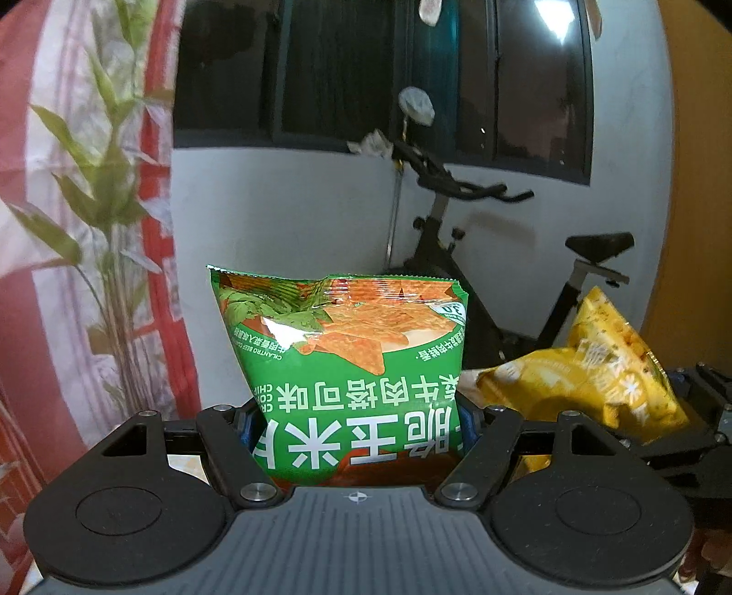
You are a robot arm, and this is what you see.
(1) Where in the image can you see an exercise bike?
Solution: (x=440, y=258)
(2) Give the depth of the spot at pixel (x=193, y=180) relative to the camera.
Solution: 0.895m.
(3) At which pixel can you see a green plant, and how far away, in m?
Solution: (x=92, y=182), 0.387m
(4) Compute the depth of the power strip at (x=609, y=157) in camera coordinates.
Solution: Not in this picture.
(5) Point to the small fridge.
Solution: Not found.
